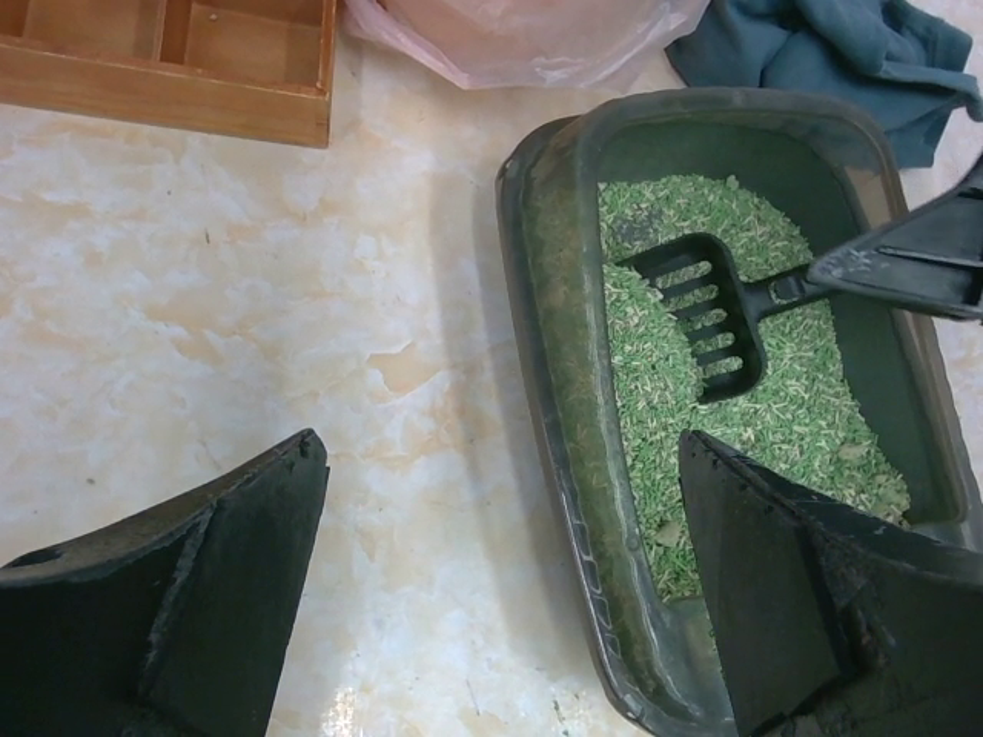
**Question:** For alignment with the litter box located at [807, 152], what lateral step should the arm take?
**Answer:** 0.195 m to the right

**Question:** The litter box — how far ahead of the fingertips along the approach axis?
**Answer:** 0.275 m

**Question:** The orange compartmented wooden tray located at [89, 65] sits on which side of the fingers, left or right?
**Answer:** Left

